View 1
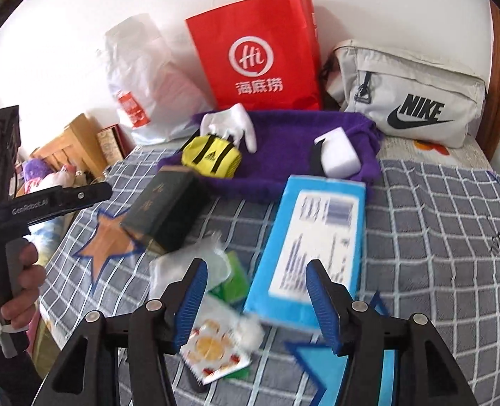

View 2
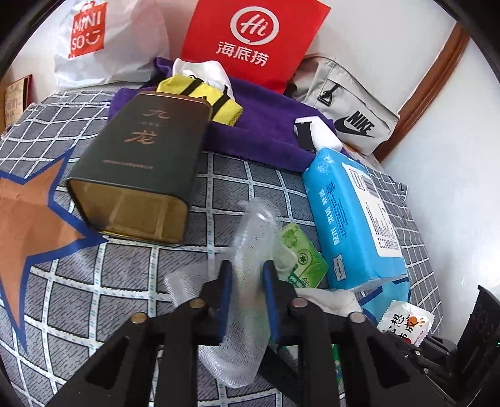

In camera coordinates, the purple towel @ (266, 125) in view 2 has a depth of 27.9 centimetres.
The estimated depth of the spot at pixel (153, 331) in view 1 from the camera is 6.1 centimetres.
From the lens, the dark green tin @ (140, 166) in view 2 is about 8.8 centimetres away.
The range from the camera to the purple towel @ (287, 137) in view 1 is 38.8 centimetres.
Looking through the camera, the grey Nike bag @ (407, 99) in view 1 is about 27.4 centimetres away.
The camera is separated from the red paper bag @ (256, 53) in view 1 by 33.2 centimetres.
